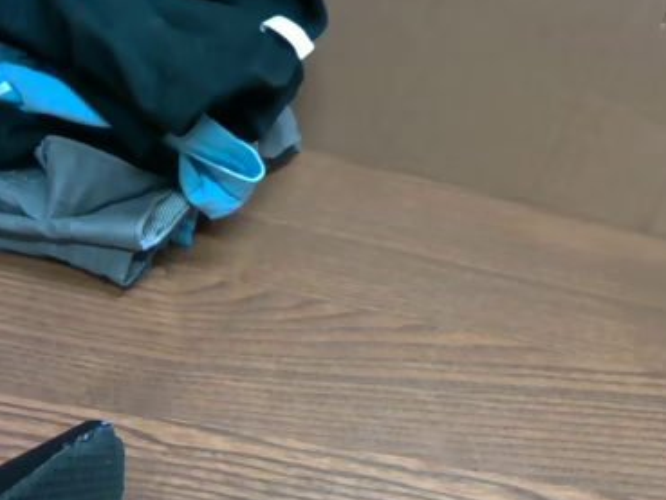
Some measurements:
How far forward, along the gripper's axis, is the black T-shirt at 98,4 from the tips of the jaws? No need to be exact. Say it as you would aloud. Twenty-six centimetres
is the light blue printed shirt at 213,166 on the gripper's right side No
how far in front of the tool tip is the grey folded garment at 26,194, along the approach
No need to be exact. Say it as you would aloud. Twenty-four centimetres
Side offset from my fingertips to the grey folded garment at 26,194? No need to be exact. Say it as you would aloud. Left twenty-two centimetres
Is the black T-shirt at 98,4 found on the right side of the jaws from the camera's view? No
